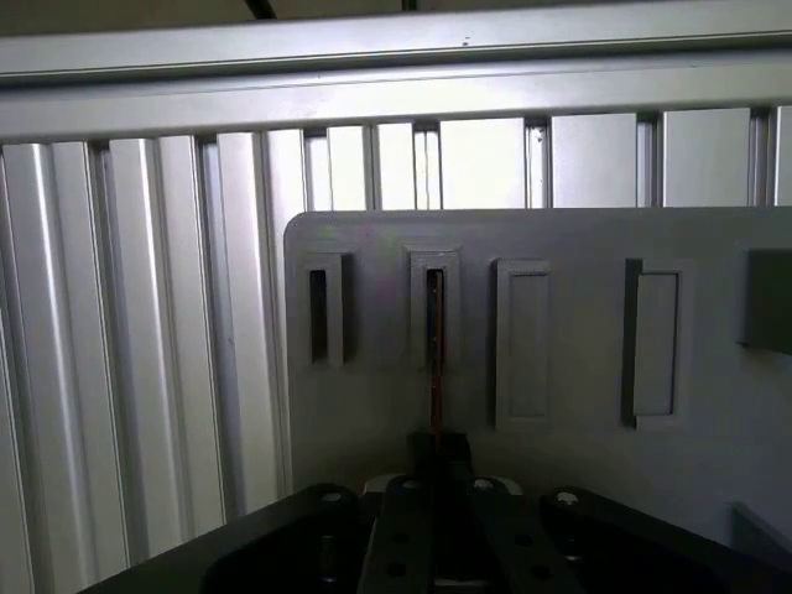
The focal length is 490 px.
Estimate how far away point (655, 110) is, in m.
0.170
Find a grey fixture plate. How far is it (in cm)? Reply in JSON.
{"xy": [623, 390], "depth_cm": 17.0}
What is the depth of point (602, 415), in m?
0.172
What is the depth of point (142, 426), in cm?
18.6
